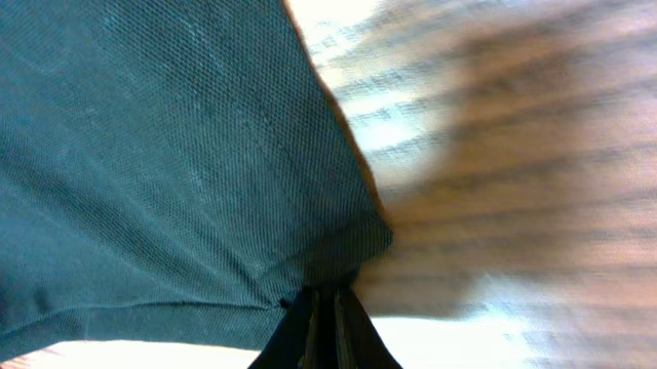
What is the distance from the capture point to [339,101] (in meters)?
0.083

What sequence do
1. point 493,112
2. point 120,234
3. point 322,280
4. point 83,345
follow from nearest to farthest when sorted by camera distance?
point 493,112 < point 322,280 < point 120,234 < point 83,345

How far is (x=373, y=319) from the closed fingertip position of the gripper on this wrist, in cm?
1.6

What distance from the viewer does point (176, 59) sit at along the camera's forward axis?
0.086m

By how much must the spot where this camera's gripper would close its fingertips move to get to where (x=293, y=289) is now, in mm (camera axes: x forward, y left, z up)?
(3, 9, 4)

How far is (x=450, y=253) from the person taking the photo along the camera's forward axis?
0.278ft

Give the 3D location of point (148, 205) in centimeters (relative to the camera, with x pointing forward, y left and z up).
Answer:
(10.8, 5.8, -0.7)

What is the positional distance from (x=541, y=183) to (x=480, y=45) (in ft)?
0.108

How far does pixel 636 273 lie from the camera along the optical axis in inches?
2.83

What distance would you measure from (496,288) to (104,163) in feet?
0.407

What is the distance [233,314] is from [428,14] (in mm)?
104

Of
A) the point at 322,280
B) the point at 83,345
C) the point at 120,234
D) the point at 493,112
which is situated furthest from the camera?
the point at 83,345

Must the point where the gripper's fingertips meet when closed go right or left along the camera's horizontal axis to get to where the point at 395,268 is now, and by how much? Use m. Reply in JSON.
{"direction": "right", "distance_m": 0.019}

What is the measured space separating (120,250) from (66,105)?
51 mm

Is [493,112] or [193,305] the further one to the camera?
[193,305]

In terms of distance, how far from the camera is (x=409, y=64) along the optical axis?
0.075 metres

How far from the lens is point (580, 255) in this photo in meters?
0.075

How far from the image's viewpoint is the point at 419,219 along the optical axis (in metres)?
0.085

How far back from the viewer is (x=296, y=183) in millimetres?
89

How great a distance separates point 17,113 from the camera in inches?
4.42

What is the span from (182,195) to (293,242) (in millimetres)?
38

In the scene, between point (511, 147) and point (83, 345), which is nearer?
point (511, 147)

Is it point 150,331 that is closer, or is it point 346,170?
point 346,170

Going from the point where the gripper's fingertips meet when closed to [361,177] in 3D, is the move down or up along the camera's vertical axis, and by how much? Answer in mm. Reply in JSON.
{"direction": "up", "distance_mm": 36}

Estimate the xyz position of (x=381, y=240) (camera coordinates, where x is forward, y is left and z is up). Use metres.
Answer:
(0.087, -0.015, -0.015)

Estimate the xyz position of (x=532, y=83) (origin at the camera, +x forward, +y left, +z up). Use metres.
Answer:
(0.068, -0.043, 0.021)
